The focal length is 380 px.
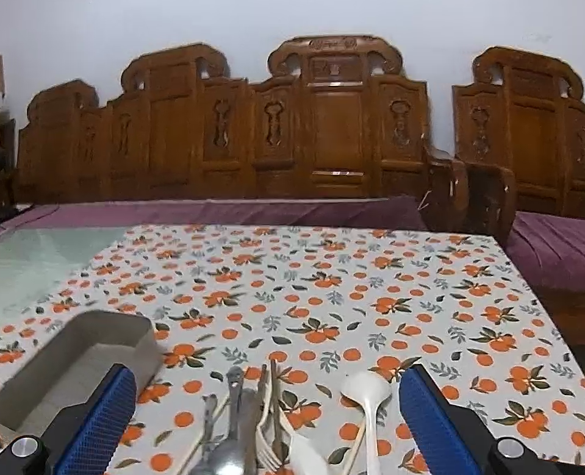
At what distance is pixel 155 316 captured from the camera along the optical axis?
515 mm

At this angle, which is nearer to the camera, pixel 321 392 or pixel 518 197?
pixel 321 392

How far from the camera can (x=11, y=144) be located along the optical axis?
5.752ft

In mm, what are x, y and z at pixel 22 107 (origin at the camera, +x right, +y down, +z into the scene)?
(-1567, -819, 1712)

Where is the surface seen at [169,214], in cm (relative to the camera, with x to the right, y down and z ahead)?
(-45.0, -8.8, 133.5)

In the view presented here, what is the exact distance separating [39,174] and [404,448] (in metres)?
2.12

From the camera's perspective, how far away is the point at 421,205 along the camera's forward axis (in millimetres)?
1230

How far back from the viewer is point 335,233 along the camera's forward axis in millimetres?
784

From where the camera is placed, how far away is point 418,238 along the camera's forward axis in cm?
75.6

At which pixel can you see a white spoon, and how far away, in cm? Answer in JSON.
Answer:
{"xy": [370, 408], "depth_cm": 34.2}

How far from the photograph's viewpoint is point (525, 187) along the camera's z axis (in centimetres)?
127.1

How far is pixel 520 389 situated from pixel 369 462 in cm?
20.2

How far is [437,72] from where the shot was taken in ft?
4.29

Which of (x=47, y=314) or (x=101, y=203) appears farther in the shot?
(x=101, y=203)

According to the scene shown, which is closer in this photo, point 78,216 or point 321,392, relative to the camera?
point 321,392

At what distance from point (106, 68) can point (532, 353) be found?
1.95 meters

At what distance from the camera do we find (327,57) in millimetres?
1355

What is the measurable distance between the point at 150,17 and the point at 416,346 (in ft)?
5.65
